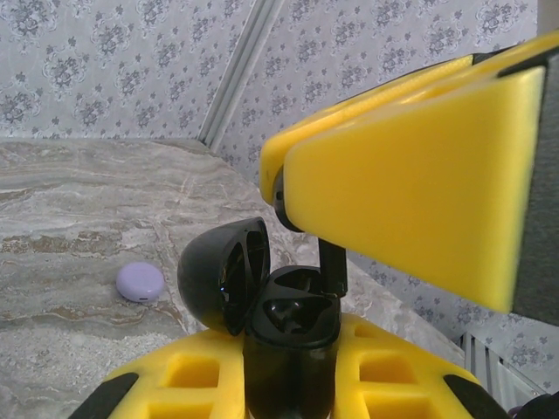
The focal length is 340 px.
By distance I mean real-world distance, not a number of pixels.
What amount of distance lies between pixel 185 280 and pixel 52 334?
30.3 cm

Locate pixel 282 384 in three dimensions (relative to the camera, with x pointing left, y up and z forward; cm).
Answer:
(0.0, -3.4, 6.7)

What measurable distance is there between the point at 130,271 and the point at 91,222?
108mm

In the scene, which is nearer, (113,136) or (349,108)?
(349,108)

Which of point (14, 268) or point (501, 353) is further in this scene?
point (501, 353)

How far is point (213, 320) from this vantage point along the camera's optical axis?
6.9cm

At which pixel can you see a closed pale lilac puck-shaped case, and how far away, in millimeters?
[140,283], 364 millimeters

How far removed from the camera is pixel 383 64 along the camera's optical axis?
66.9 cm

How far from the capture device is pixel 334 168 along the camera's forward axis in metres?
0.058

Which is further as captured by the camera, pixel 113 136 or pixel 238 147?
pixel 238 147

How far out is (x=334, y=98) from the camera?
727 mm

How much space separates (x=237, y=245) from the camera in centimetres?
7.9

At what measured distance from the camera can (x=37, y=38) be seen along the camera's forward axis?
1.525ft

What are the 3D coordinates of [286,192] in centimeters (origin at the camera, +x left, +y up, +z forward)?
(0.0, 0.3, 6.4)

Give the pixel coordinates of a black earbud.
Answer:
(332,262)

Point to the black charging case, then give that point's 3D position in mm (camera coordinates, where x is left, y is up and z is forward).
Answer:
(289,326), at (-1, -25, 74)

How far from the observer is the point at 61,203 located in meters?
0.428

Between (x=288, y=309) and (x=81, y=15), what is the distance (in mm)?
591

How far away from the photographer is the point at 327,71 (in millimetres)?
723

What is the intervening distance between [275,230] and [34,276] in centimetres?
38.2
